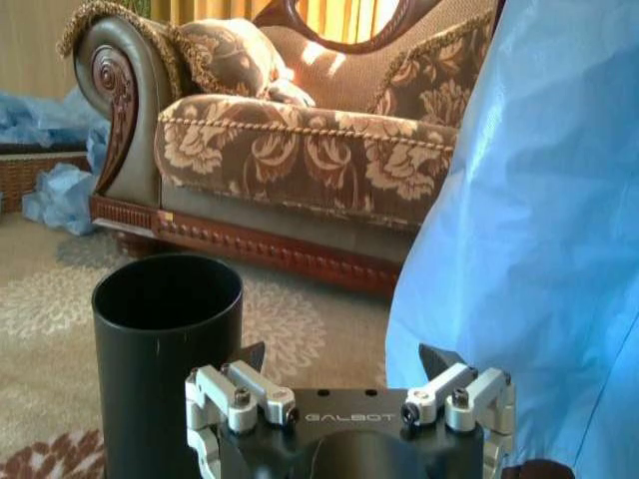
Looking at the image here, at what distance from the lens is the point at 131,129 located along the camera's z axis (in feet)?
3.46

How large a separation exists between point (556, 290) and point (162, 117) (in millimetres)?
1044

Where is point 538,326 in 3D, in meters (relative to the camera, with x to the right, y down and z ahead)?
(0.149, 0.042, 0.223)

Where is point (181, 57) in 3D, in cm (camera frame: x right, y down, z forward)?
(-47.1, -47.2, 107.4)

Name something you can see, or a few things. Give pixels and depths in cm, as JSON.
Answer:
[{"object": "trash bin", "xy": [164, 349], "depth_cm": 42.7}, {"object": "hanging garbage bag", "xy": [540, 229], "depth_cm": 21.2}]

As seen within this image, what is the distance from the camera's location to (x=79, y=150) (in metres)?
1.52

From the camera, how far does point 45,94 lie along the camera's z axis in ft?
7.38

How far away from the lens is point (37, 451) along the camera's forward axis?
1.857 feet

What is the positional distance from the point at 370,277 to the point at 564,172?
81.6cm

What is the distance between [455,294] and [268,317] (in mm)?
813

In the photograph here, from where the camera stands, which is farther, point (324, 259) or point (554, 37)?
point (324, 259)

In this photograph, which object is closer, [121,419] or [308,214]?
[121,419]

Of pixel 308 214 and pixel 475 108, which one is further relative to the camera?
pixel 308 214

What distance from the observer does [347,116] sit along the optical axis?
36.51 inches

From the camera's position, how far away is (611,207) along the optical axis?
0.20m

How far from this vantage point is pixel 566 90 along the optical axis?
19.4 centimetres

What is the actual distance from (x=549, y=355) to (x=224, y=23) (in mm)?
1316

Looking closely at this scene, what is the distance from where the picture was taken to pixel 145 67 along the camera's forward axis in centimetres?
101.0
